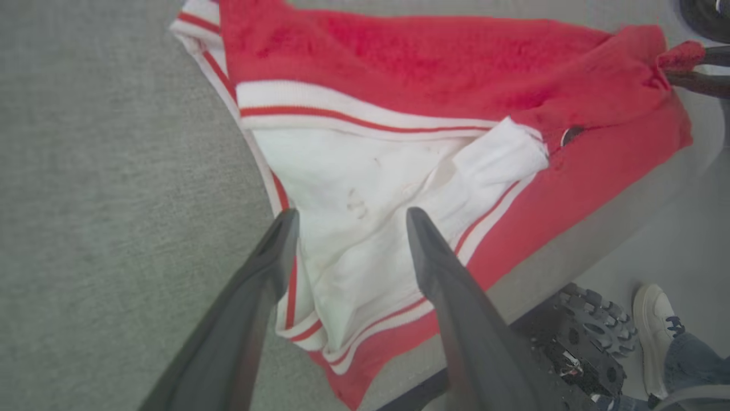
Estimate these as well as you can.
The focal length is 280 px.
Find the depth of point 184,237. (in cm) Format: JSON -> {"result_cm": 11.7}
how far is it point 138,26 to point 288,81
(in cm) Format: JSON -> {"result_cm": 8.7}
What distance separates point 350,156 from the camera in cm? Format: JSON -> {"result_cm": 12.4}
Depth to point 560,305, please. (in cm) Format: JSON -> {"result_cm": 49.7}
